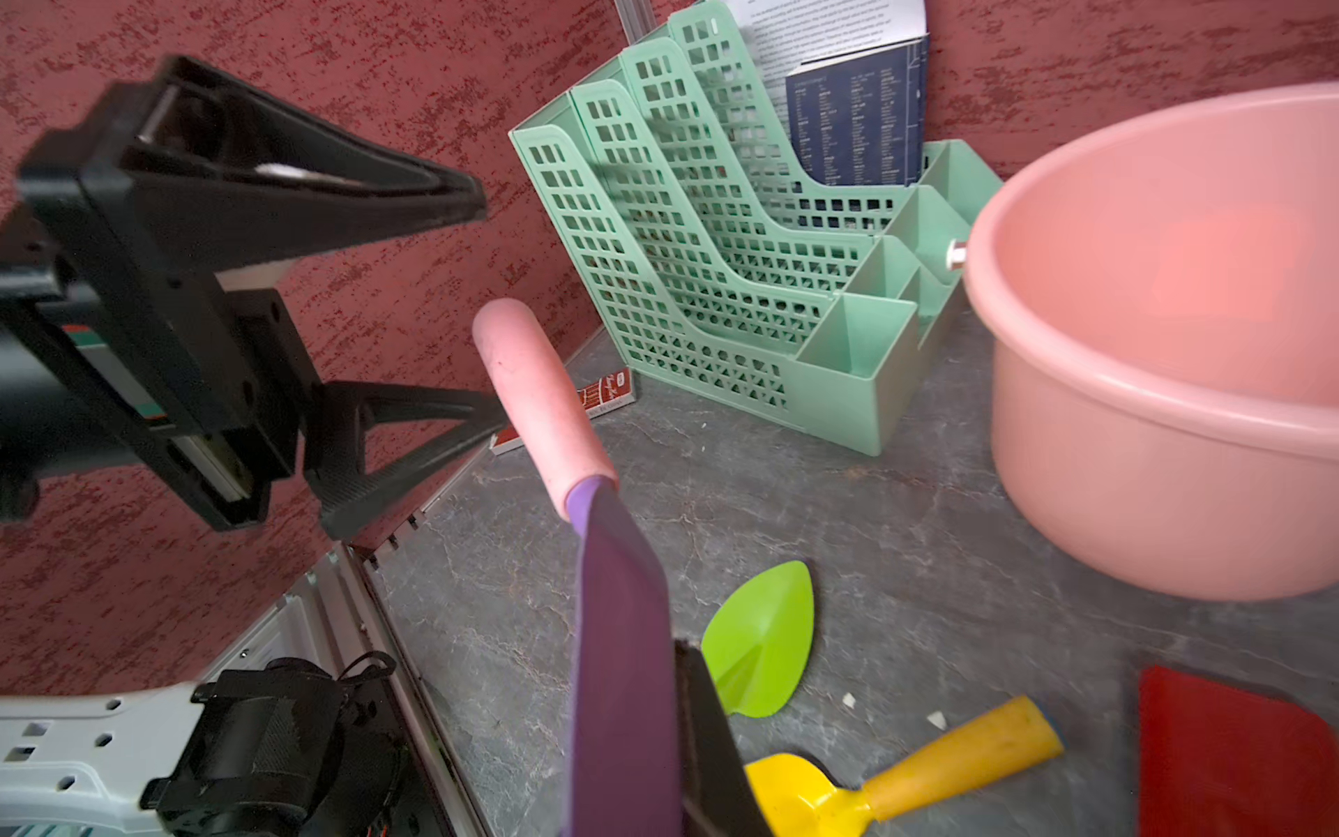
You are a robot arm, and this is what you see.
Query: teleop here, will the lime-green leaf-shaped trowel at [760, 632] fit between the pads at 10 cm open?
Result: yes
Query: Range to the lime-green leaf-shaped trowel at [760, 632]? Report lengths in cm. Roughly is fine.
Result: 34 cm
